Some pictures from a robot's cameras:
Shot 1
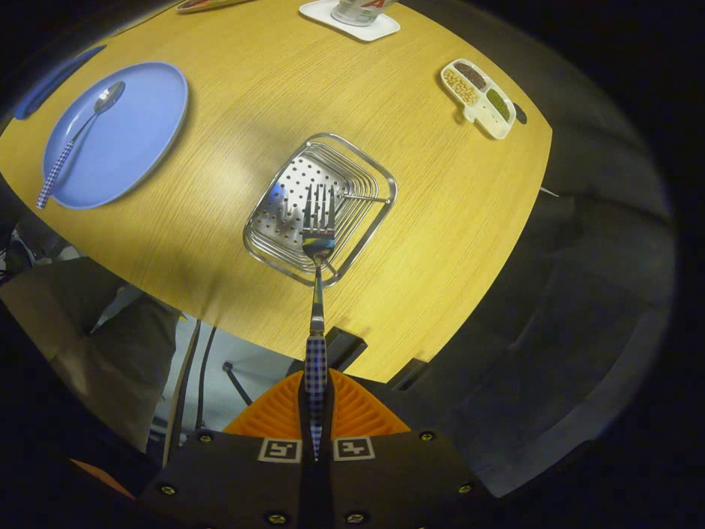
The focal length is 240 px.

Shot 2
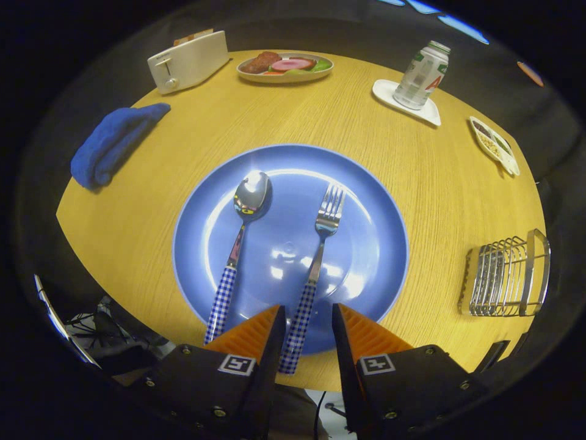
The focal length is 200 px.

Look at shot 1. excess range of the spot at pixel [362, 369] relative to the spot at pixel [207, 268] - 11.5 centimetres.
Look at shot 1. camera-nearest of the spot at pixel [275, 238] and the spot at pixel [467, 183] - The spot at pixel [275, 238].
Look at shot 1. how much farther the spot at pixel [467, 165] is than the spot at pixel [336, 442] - 23.2 centimetres.
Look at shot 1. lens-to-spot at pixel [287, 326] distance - 28.7 centimetres.
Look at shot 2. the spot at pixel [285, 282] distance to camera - 15.6 centimetres.
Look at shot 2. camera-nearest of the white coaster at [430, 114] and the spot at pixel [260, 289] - The spot at pixel [260, 289].
